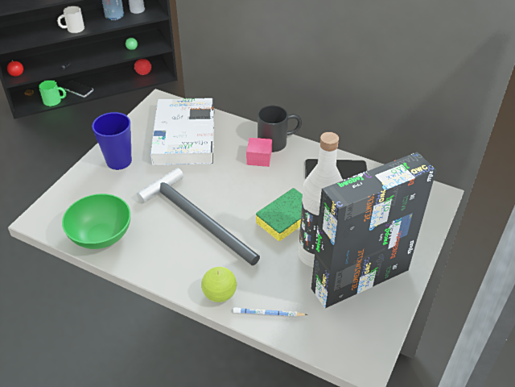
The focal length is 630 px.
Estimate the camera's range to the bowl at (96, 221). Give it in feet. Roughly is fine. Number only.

4

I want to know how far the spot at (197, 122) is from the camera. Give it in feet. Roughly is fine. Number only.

5

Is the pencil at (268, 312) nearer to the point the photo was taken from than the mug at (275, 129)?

Yes

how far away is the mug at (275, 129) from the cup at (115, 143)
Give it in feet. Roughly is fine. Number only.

1

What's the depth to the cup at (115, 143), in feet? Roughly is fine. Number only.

4

